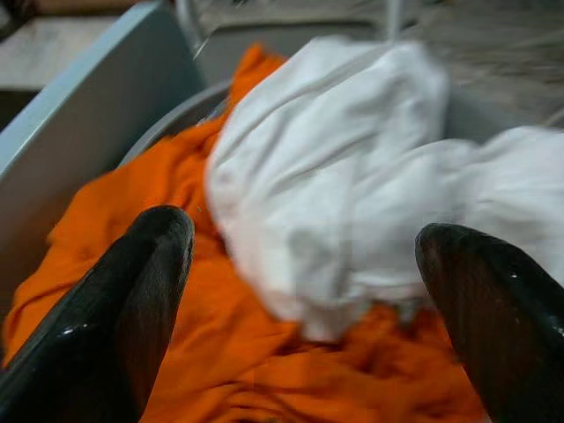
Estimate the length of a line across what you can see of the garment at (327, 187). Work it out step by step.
Real span ≈ 18.9 cm
Opposite edges: (225, 239), (442, 130)
Span in the image = √((442 - 225)² + (239 - 130)²) = 243 px
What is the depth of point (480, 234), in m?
0.08
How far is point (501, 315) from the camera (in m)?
0.07
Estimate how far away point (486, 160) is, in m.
0.25
